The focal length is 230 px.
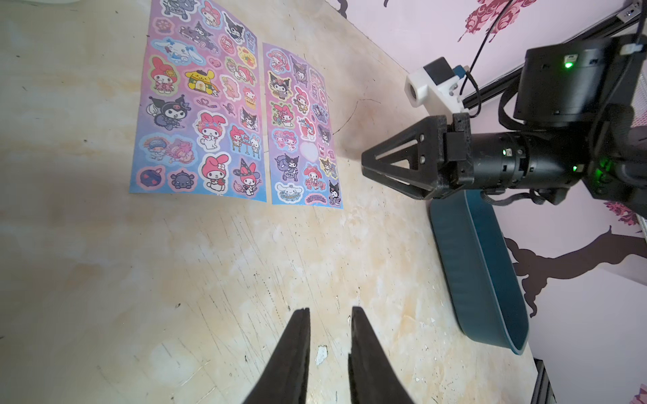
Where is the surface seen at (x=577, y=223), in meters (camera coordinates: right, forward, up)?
(0.658, 0.589, -0.073)

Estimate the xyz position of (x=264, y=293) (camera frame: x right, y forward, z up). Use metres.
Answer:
(-0.045, 0.166, -0.069)

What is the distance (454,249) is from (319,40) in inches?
13.90

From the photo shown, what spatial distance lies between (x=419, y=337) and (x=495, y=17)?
652 millimetres

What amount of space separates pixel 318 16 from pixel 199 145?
28.4cm

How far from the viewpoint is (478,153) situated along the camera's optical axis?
0.716 feet

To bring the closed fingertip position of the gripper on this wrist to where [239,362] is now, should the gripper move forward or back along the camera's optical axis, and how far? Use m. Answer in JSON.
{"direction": "forward", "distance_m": 0.048}

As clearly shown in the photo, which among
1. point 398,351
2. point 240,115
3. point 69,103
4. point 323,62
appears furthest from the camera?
point 323,62

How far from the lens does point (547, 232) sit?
2.071 ft

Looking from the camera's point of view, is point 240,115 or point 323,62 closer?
point 240,115

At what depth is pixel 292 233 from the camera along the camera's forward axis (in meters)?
0.197

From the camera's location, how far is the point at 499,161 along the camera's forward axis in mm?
214

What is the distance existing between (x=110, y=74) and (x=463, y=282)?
44.2cm

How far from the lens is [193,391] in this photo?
0.125 m

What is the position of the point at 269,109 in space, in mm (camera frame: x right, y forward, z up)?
(-55, 218, 76)

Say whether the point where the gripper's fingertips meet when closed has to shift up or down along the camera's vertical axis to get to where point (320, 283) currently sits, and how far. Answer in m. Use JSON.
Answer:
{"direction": "down", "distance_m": 0.025}

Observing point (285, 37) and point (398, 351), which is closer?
point (398, 351)

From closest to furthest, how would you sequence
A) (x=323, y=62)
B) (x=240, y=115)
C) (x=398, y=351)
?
1. (x=240, y=115)
2. (x=398, y=351)
3. (x=323, y=62)

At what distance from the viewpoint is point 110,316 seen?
112 mm

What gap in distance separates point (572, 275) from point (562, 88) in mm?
667

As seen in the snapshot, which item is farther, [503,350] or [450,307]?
[503,350]

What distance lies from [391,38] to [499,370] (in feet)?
2.161

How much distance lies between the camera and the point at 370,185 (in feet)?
0.983

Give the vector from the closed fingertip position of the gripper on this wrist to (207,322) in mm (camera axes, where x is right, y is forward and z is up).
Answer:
(-73, 43, -23)

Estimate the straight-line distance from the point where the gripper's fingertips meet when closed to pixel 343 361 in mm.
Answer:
133

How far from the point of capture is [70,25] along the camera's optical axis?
0.133 meters

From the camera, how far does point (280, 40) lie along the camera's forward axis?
25.9 cm
